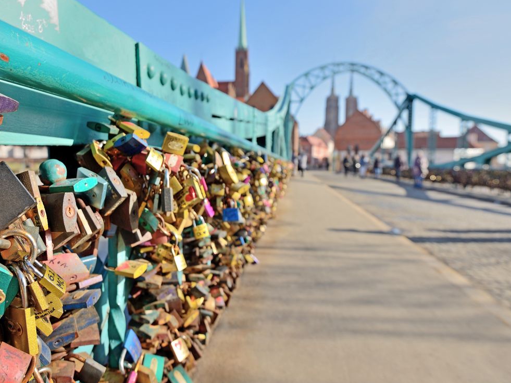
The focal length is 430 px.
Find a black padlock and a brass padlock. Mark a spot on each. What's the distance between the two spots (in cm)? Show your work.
Black padlock: at (2, 202), depth ≈ 31.1 cm
Brass padlock: at (22, 319), depth ≈ 35.3 cm
Offset in the image plane ≈ 9.5 cm
Depth offset = 35.3 − 31.1 = 4.2 cm
Distance = √(offset in the image plane² + depth offset²) = √(9.5² + 4.2²) = 10.4 cm
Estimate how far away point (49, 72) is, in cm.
38.1
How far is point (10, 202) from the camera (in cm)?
31.2
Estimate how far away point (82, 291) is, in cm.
48.8
